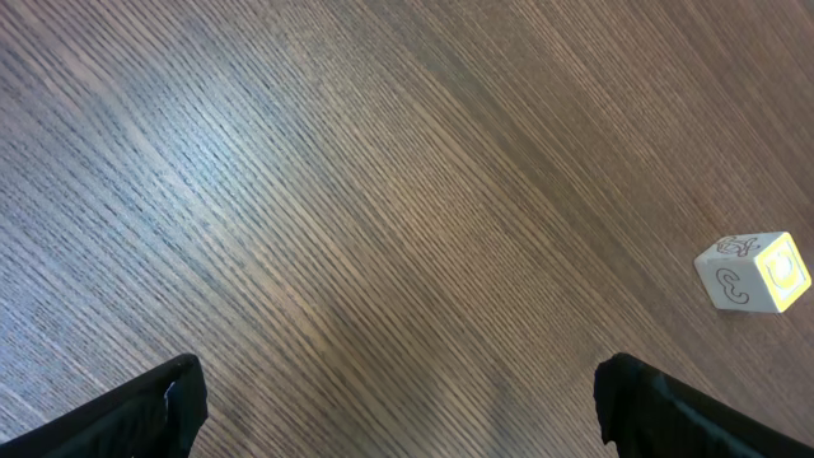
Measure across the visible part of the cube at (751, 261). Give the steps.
Actual span ≈ 3.9 cm
Opposite edges: (750, 234), (755, 311)
Apparent span = sqrt((755 - 750)^2 + (311 - 234)^2) = 77 px
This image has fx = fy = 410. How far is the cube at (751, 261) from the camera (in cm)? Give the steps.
Distance from the camera = focal length * actual span / apparent span = 410 * 3.9 / 77 = 20.8 cm
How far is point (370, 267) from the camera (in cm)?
16.8
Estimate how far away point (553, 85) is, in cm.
21.1
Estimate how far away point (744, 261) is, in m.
0.20
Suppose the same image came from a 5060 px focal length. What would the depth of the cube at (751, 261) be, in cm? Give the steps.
Distance from the camera = focal length * actual span / apparent span = 5060 * 3.9 / 77 = 256.3 cm
